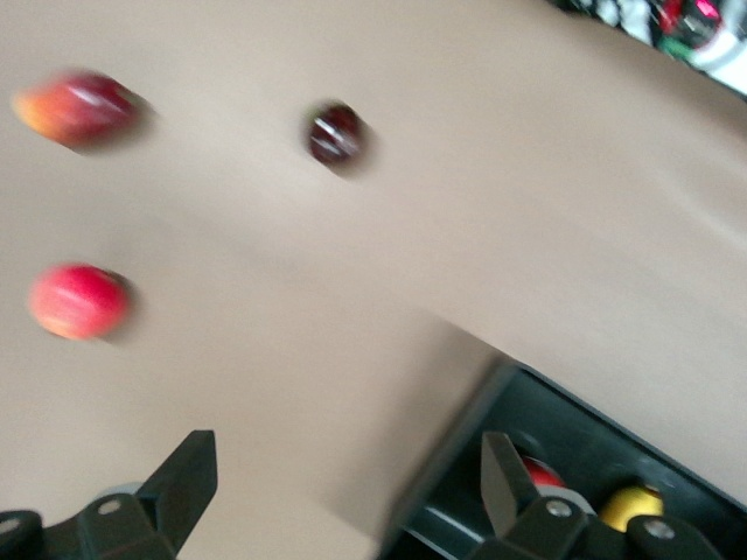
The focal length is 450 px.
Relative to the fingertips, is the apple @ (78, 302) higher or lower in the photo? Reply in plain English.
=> In the photo, the apple @ (78, 302) appears higher than the fingertips.
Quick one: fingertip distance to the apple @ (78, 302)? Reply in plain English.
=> About 16.4 in from the apple @ (78, 302).
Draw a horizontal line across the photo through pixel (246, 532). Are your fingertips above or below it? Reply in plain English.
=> The fingertips appear above pixel (246, 532) in the photo.
